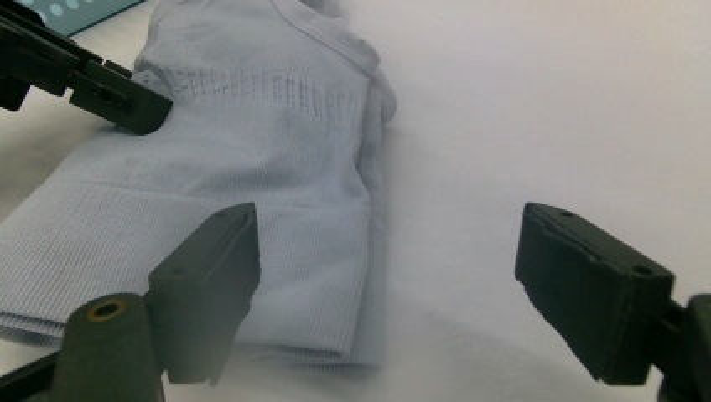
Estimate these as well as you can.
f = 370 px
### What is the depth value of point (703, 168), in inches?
Roughly 6.6 in.

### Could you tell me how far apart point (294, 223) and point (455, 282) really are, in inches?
Roughly 2.8 in.

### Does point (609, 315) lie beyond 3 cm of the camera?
Yep.

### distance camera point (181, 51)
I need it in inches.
Roughly 7.7 in.

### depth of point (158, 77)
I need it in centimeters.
Roughly 19.4 cm.

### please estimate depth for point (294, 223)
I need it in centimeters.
Roughly 15.7 cm.

